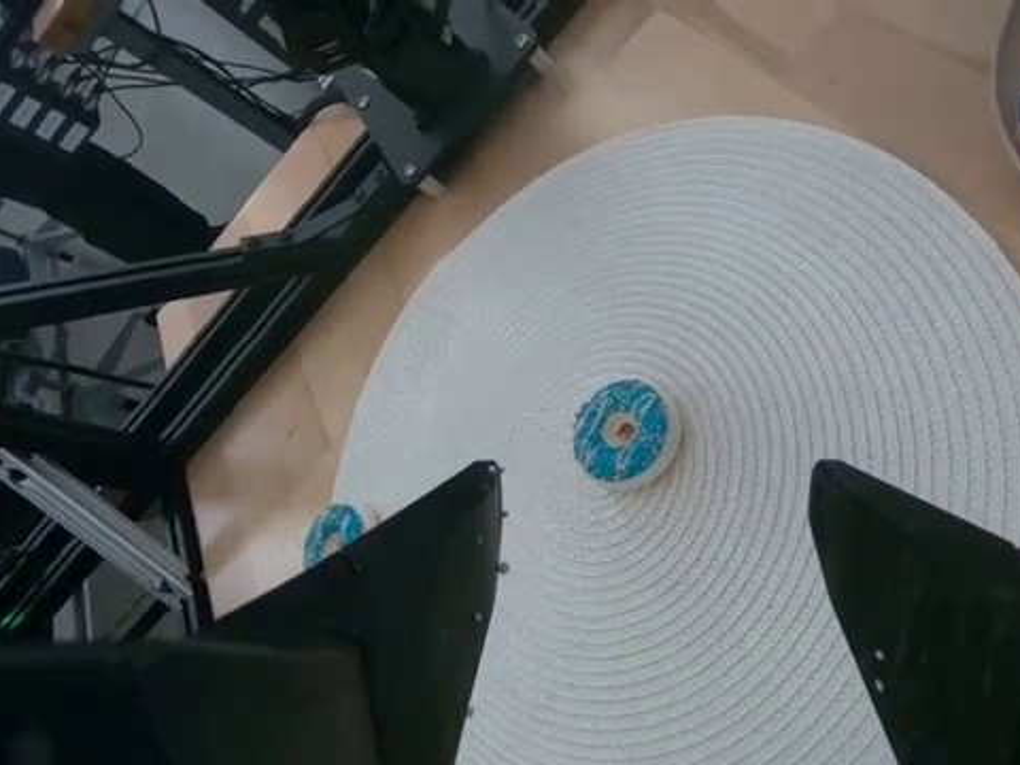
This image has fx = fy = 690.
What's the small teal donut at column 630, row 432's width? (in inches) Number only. 1.9
